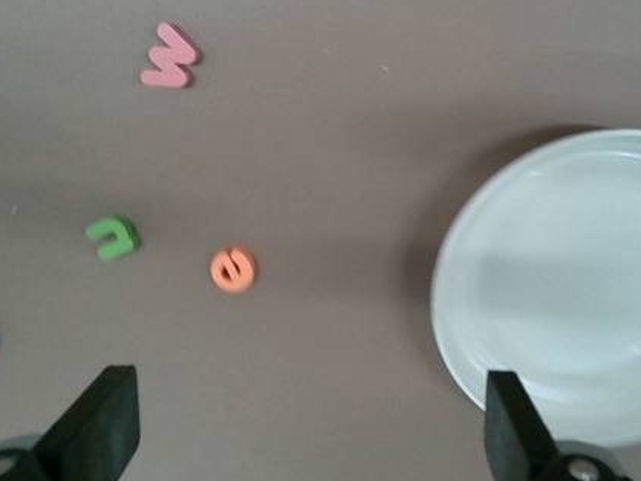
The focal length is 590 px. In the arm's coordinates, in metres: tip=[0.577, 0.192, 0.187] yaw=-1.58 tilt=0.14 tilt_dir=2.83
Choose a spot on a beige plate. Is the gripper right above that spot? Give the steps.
Beige plate: pixel (614, 282)
Where the gripper would land: (346, 190)
Offset right in the image ~ 0.160 m
Offset up in the image ~ -0.057 m
Image right, in the arm's axes = (cos(yaw), sin(yaw)) = (cos(-1.58), sin(-1.58)) = (-0.009, -1.000)
Image up, in the arm's axes = (-sin(yaw), cos(yaw)) = (1.000, -0.009)
Move = offset right * image right + offset up * image up = 0.160 * (-0.009, -1.000) + (-0.057) * (1.000, -0.009) = (-0.058, -0.159) m
New position = tip + move = (0.577, 0.192) + (-0.058, -0.159) = (0.519, 0.033) m
Distance to move = sqrt((-0.058)**2 + (-0.159)**2) = 0.169 m
Lined up (within 0.02 m)? 0.169 >= 0.02, so no
